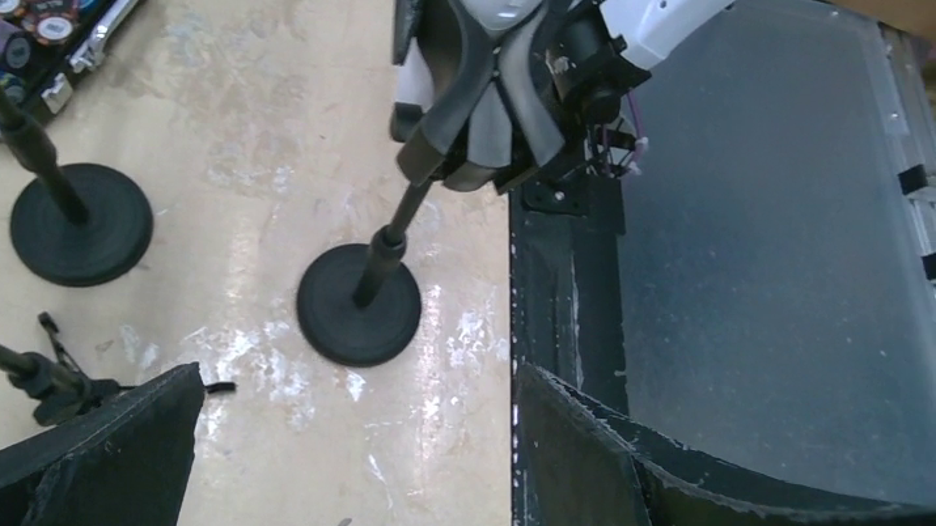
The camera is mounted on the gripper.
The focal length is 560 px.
<question>Determine whether a 60 centimetres forward translation of the gripper moves the fingertips beyond the point level with the tripod stand @ [81, 216]. Format: JSON</question>
<answer>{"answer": true}</answer>
<question>in the photo, which way should the gripper shift sideways to get out of the way of the tripod stand @ [81, 216]? Format: JSON</question>
<answer>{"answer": "right"}</answer>
